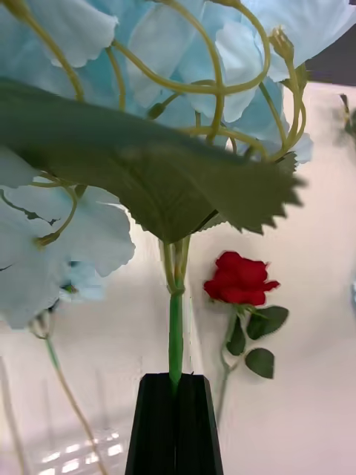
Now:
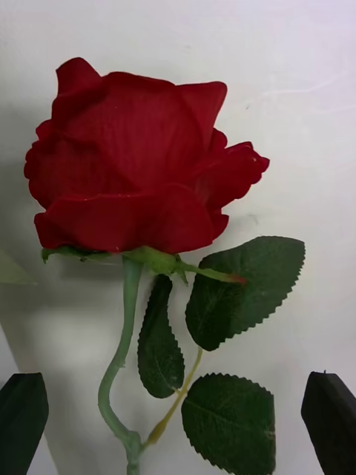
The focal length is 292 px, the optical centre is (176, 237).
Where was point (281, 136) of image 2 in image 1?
[282, 267]
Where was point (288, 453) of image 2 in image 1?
[274, 398]
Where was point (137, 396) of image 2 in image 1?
[221, 359]
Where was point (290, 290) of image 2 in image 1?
[282, 324]
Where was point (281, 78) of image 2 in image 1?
[284, 245]
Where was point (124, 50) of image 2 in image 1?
[232, 231]
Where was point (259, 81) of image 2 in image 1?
[276, 245]
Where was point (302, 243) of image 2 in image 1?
[287, 310]
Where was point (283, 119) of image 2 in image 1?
[284, 261]
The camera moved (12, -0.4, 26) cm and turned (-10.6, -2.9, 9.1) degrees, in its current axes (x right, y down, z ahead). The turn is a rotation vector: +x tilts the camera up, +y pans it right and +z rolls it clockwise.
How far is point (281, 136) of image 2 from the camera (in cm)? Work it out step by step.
Same point in image 1: (282, 267)
Lens distortion: small
With the camera's turn undone = (282, 267) rotated by (10.6, 2.9, -9.1) degrees = (299, 194)
Parallax in y = 194 - 136 = 58 px
Pixels from centre = 194 - 237 = -43 px
Depth = (focal length * move down - pixels from centre * move ahead) / parallax = (292 * (-0.4) - (-43) * 26) / 58 = (-116.8 - (-1118)) / 58 = 1001.2 / 58 = 17.3 cm
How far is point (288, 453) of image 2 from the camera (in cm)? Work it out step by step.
Same point in image 1: (274, 398)
Lens distortion: too large to triangulate
Estimated depth ~ 16.8 cm
